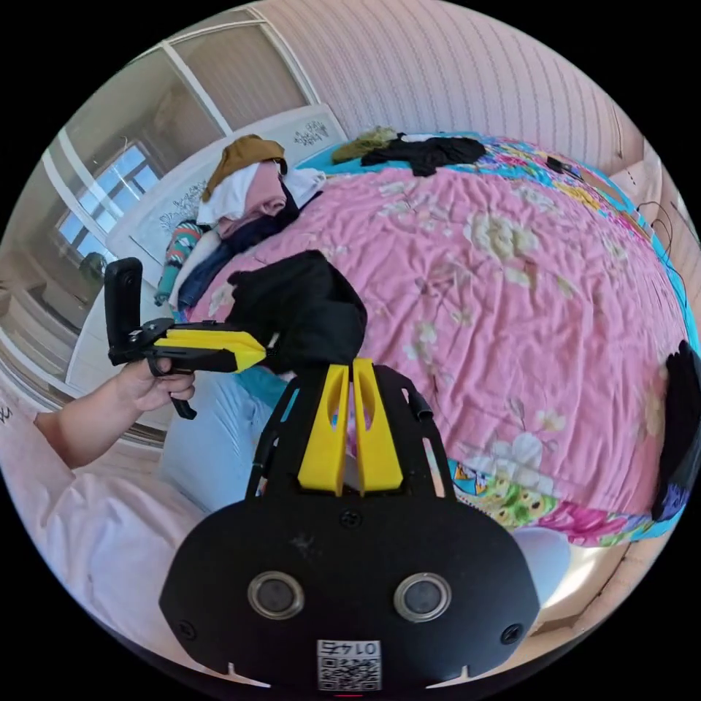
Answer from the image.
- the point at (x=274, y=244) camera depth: 47 centimeters
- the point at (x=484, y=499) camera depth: 17 centimeters
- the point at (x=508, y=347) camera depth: 20 centimeters
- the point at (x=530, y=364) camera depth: 18 centimeters
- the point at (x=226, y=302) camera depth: 43 centimeters
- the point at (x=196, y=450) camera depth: 25 centimeters
